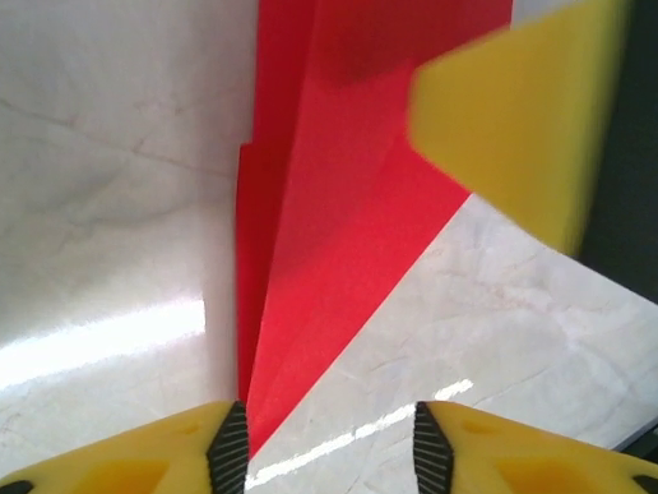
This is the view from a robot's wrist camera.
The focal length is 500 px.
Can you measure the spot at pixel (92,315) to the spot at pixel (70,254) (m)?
0.016 meters
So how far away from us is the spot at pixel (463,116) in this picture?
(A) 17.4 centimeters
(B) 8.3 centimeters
(B)
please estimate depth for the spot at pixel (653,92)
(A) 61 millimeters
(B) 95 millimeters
(A)
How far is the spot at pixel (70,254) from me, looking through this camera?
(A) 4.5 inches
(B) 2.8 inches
(A)
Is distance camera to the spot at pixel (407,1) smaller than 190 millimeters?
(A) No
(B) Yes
(B)
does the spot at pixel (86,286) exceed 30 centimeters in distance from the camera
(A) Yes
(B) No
(B)
